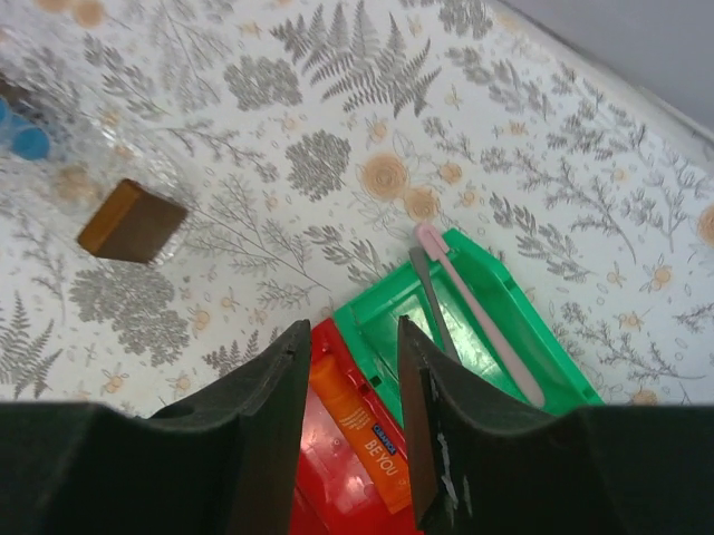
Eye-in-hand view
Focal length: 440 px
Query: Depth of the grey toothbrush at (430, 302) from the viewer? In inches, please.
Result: 13.1
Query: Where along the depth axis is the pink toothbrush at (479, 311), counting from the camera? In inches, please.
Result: 13.3
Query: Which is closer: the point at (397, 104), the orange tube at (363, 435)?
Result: orange tube at (363, 435)
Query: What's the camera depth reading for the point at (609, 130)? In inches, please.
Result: 14.9
